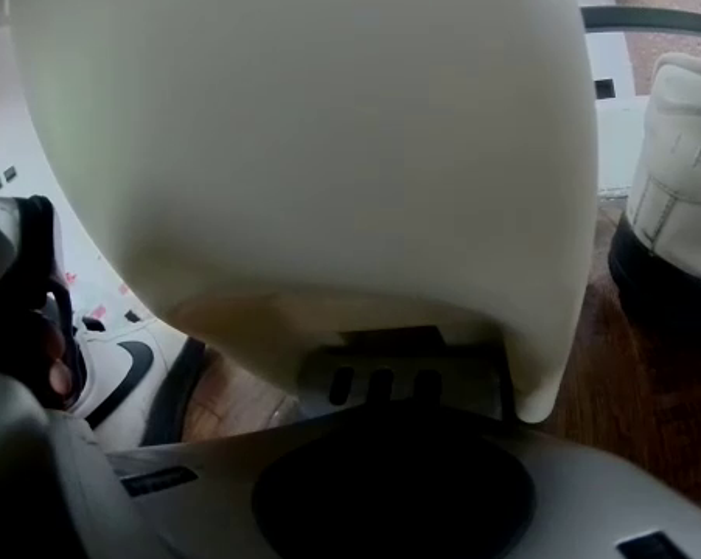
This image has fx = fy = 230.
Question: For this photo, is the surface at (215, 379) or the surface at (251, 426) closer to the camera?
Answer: The surface at (251, 426) is closer.

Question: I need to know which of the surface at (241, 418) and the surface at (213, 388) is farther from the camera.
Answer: The farther one is the surface at (213, 388).

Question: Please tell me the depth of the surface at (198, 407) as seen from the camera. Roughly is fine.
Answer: Maybe 311 millimetres.

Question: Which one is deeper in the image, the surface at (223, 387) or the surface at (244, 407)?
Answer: The surface at (223, 387) is deeper.

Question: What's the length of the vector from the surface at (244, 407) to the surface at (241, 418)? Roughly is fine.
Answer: Roughly 14 millimetres.

